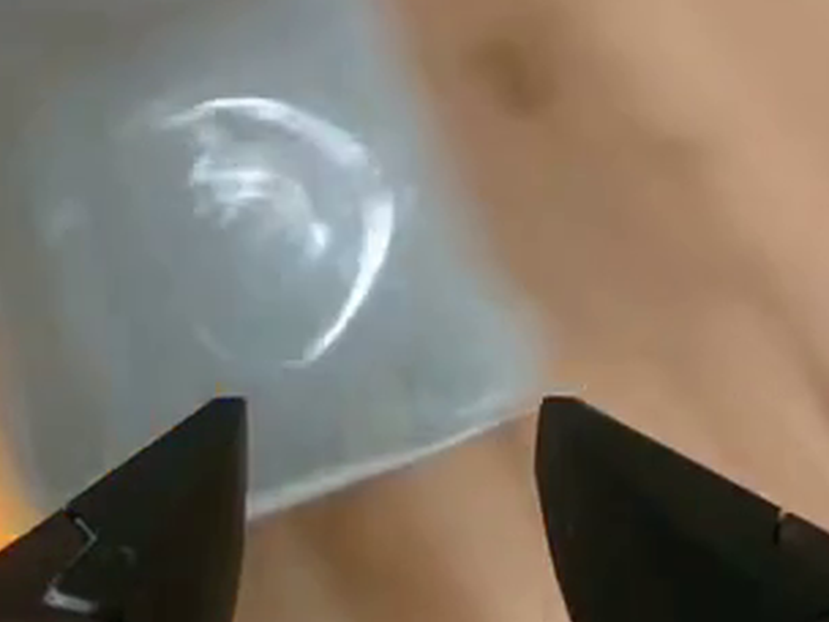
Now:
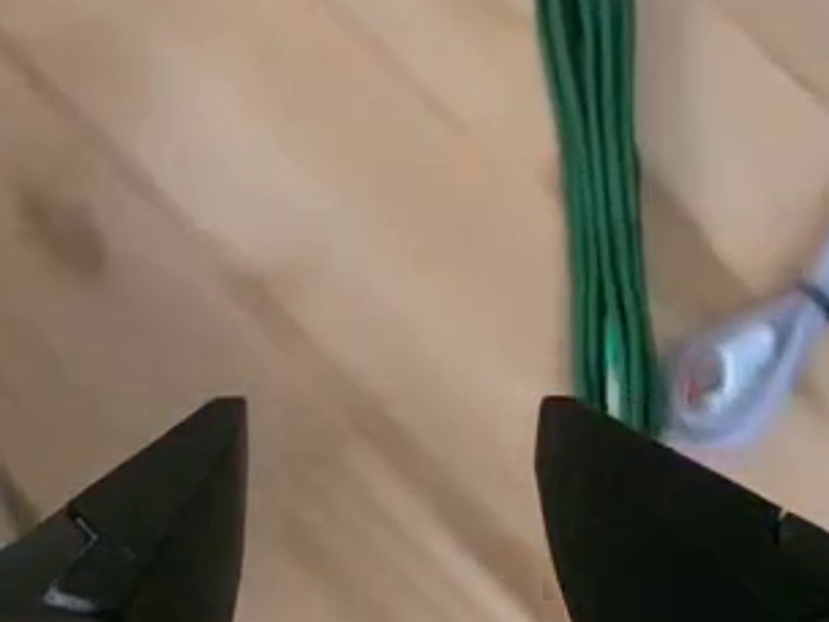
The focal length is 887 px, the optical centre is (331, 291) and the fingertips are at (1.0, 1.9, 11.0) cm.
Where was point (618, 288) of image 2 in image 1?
out of view
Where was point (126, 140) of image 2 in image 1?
[582, 15]
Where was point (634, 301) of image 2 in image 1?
out of view
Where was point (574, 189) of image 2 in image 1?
out of view
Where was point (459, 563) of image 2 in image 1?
[813, 420]
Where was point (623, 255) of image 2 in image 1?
out of view
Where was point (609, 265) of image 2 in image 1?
out of view
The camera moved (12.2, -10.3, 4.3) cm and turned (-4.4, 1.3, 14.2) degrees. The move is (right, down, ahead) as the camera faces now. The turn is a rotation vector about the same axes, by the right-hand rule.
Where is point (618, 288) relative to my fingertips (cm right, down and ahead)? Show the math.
Same point in image 1: out of view, so can't triangulate
Depth ~ 25.9 cm
Right of the camera = (x - centre x) * depth / focal length = (618 - 331) * 25.9 / 887 = 8.4 cm
Down from the camera = (y - centre y) * depth / focal length = (288 - 291) * 25.9 / 887 = -0.1 cm
From the fingertips = (right, down, depth) - fingertips = (8.4, -0.1, 25.9) - (1.0, 1.9, 11.0) = (7.4, -2.0, 14.9) cm
If I closed now, would that point be between the fingertips? no
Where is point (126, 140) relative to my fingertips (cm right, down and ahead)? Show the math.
Same point in image 1: (582, 15)
Lens distortion: small
With the camera's turn undone = (582, 15) rotated by (4.4, -1.3, -14.2) degrees = (482, -112)
Disparity in x = 482 - 126 = 356 px
Pixels from centre = 482 - 331 = 151 px
Depth = (focal length * move right - pixels from centre * move ahead) / disparity = (887 * 12.2 - 151 * 4.3) / 356 = (10821.4 - 649.3) / 356 = 10172.1 / 356 = 28.6 cm
Right of the camera = (x - centre x) * depth / focal length = (126 - 331) * 28.6 / 887 = -6.6 cm
Down from the camera = (y - centre y) * depth / focal length = (140 - 291) * 28.6 / 887 = -4.9 cm
From the fingertips = (right, down, depth) - fingertips = (-6.6, -4.9, 28.6) - (1.0, 1.9, 11.0) = (-7.6, -6.8, 17.6) cm
If I closed now, would that point be between the fingertips? no
